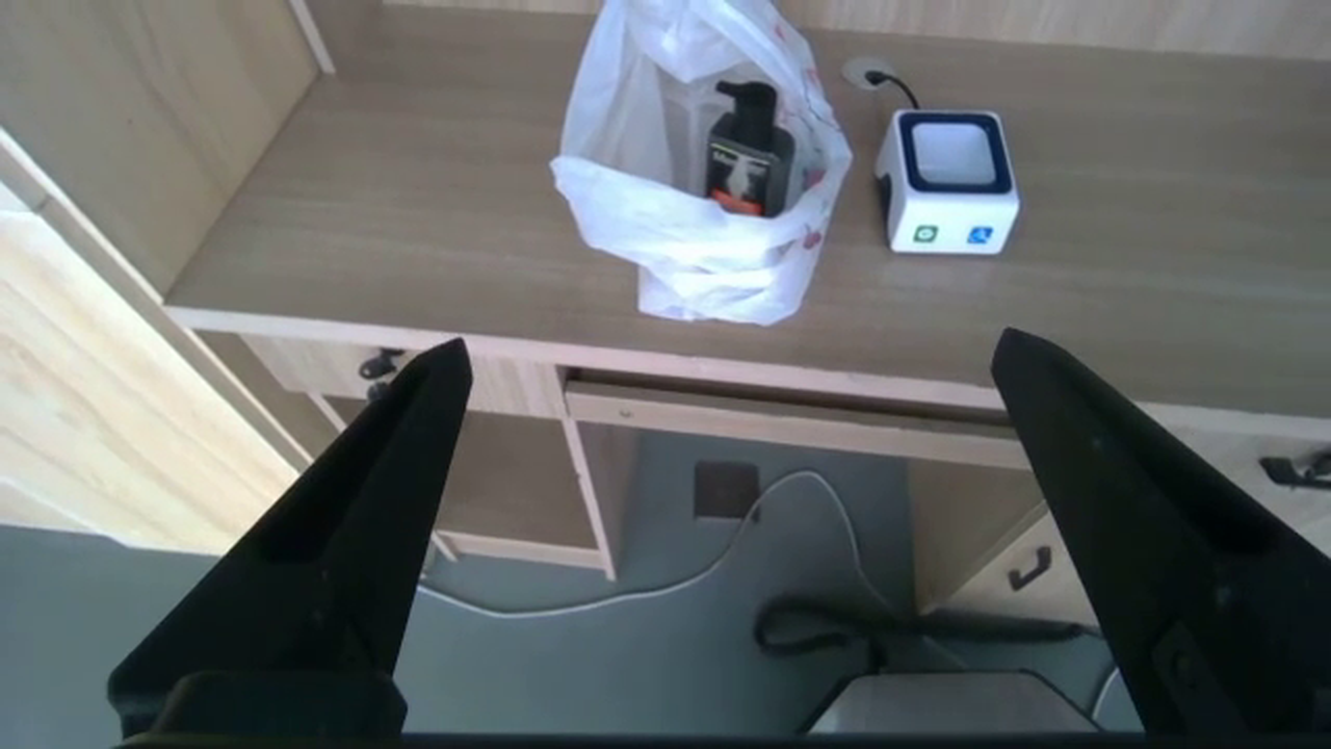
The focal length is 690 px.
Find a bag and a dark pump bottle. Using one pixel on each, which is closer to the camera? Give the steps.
Bag: at (722, 261), depth ≈ 47.2 cm
Dark pump bottle: at (751, 146), depth ≈ 51.9 cm
Comparison: 47.2 < 51.9
Answer: bag
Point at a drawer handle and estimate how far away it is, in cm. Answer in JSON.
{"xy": [1020, 581], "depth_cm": 85.3}
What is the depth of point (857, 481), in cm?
125.8
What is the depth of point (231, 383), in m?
0.665
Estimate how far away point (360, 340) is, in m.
0.565
